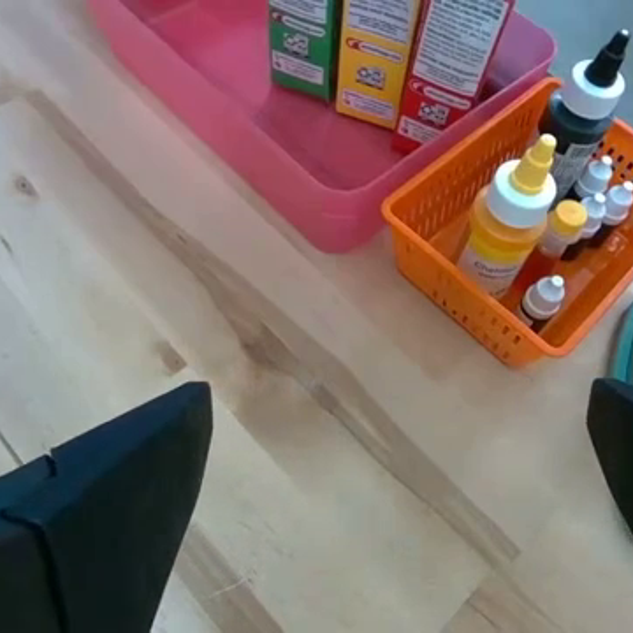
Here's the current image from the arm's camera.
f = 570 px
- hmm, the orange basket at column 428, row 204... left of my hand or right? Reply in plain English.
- Right, as far as I can tell.
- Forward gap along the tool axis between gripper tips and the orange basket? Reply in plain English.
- The orange basket: 21.5 cm.
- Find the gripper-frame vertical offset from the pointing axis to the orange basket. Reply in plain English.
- A correction of 0.3 cm up.
